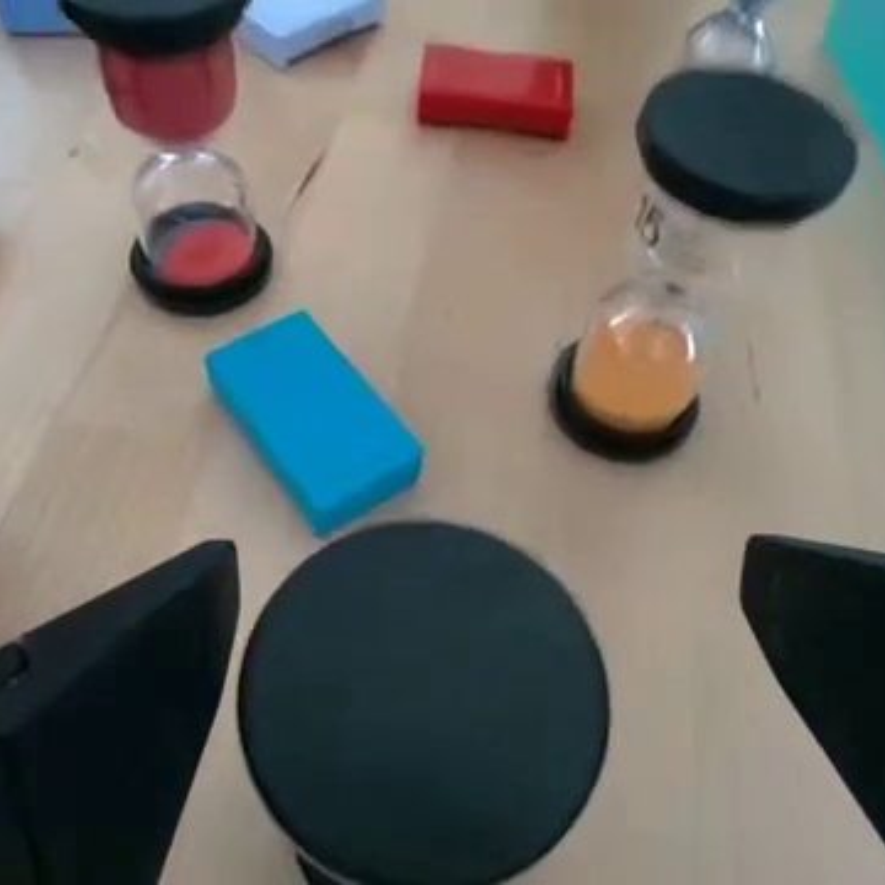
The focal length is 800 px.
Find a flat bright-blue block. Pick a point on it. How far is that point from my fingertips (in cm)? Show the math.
Where the fingertips would meet: pixel (505, 576), depth ~ 10.9 cm
Flat bright-blue block: pixel (313, 419), depth ~ 22.0 cm
Forward = object depth - fingertip depth = 22.0 - 10.9 = 11.1 cm
Right of the fingertips ~ -4.2 cm
Down from the fingertips ~ -2.4 cm
Distance = sqrt(forward**2 + right**2 + down**2) = sqrt(11.1**2 + (-4.2)**2 + (-2.4)**2) = 12.1 cm
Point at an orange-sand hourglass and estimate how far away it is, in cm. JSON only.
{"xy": [633, 377], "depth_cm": 22.7}
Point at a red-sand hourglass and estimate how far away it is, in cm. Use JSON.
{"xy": [197, 227], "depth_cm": 25.1}
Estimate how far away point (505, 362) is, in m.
0.26
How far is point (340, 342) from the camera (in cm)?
25.6
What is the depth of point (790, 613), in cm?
9.7
